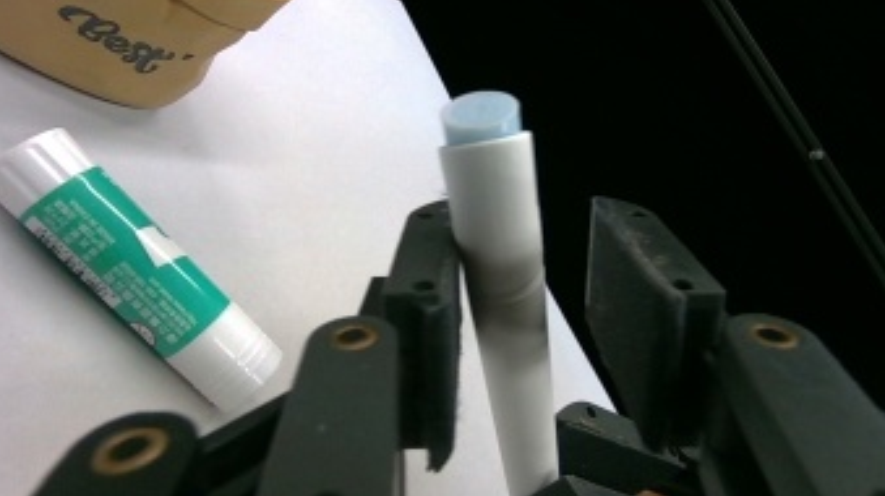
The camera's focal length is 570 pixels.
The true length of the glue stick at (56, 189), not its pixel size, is 0.095 meters.
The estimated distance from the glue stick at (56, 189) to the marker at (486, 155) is 0.138 meters.
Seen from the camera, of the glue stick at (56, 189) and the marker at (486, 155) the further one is the glue stick.
